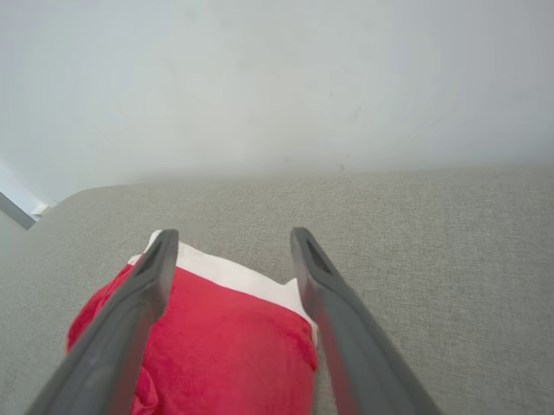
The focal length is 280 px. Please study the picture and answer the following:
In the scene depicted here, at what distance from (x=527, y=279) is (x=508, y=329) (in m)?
0.041

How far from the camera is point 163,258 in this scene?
0.088 meters

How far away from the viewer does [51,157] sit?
0.690 metres

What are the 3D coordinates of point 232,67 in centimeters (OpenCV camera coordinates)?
(-6.6, -20.6, 42.7)

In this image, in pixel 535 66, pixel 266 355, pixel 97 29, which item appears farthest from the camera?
pixel 97 29

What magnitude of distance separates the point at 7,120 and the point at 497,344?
980mm

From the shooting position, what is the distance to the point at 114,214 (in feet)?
1.429

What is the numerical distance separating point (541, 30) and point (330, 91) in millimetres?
223

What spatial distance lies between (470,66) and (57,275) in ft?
1.897

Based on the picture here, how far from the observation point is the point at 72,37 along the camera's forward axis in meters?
0.456

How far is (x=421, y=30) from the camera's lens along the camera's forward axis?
1.133ft

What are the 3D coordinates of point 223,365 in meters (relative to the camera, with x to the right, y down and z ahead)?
(-0.030, 0.090, 0.151)

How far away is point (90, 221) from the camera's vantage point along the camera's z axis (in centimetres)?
44.5

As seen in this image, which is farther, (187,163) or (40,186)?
(40,186)

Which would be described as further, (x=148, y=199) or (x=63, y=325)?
(x=148, y=199)

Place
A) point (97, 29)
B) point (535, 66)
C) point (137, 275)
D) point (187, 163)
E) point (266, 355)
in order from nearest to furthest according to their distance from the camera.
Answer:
1. point (137, 275)
2. point (266, 355)
3. point (535, 66)
4. point (97, 29)
5. point (187, 163)

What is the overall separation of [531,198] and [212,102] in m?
0.420

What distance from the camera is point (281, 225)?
0.300m

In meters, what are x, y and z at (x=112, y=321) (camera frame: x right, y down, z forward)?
(-0.040, 0.028, 0.063)

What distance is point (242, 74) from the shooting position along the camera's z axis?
43.0 centimetres

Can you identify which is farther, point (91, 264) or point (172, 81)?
point (172, 81)

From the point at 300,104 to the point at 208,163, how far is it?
21.9 centimetres

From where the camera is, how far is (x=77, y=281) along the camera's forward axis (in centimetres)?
32.2
